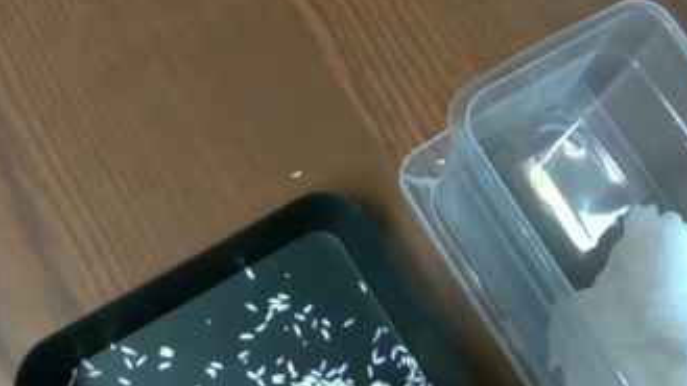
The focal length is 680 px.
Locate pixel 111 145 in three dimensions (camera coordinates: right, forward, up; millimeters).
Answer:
(-129, 391, 26)

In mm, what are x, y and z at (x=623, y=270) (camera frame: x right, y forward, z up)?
(162, 381, -45)

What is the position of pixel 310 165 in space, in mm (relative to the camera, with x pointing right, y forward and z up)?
(-19, 401, 15)

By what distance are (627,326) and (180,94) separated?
0.287m

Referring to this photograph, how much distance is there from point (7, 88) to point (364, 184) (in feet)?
0.677

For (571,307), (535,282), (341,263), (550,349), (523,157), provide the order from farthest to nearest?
(523,157) → (341,263) → (550,349) → (535,282) → (571,307)

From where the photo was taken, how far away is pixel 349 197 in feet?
1.301

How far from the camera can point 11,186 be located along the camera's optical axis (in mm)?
377

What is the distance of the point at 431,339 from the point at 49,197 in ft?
0.727

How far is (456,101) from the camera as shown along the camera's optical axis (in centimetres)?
30.9

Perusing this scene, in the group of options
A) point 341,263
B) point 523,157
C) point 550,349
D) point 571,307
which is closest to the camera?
point 571,307

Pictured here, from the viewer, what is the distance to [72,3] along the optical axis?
1.370ft

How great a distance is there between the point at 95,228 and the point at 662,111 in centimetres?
31.3

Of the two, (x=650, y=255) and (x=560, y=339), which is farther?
(x=650, y=255)

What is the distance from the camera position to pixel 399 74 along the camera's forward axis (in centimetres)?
42.8

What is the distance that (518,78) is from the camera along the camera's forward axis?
322mm

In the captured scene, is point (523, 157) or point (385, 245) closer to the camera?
point (385, 245)

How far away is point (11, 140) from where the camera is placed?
386 mm

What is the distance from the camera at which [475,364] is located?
14.59 inches

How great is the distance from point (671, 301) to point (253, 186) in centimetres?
24.2

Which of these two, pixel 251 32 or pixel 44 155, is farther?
pixel 251 32

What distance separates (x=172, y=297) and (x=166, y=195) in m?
0.060

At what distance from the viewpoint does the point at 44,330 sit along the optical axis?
35.3 cm
